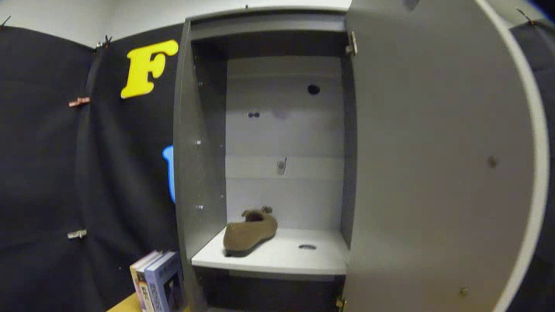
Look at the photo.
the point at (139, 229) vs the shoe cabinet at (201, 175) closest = the shoe cabinet at (201, 175)
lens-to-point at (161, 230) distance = 0.951 meters
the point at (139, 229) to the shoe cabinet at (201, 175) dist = 0.629 meters
